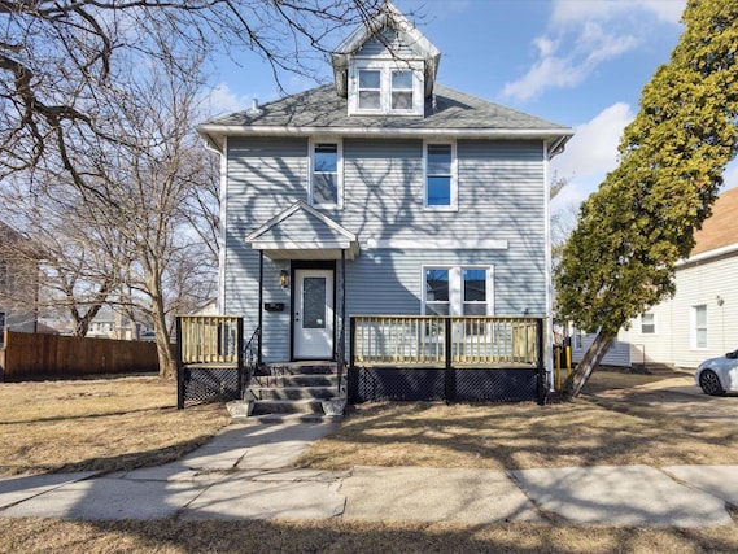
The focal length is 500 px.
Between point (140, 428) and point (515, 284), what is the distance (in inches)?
299

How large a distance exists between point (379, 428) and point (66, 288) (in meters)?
13.7

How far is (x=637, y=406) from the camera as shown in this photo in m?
9.00

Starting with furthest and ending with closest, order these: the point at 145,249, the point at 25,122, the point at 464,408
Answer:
1. the point at 145,249
2. the point at 464,408
3. the point at 25,122

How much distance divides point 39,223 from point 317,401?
11.6 metres

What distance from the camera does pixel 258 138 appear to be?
11.0 metres

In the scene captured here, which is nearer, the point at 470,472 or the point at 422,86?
the point at 470,472

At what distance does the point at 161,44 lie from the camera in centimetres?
677

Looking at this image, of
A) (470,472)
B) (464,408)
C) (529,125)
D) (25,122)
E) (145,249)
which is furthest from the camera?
(145,249)

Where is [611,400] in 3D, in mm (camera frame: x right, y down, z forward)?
(4885, 2479, 9844)

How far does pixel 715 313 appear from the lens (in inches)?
579

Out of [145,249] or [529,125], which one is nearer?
[529,125]

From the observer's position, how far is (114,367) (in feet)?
65.8

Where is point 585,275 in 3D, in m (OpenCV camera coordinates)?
(4.15, -0.03, 9.38)

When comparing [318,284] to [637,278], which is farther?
[318,284]

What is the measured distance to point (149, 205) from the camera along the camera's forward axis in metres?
14.3

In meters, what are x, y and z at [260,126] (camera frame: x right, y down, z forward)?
(-2.31, -3.20, 10.64)

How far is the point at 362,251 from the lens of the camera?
35.4ft

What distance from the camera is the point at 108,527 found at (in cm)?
367

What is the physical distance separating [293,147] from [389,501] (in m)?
8.52

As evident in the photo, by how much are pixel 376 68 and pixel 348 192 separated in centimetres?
298

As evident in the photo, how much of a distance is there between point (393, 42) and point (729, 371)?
1028 centimetres

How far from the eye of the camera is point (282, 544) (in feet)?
11.0
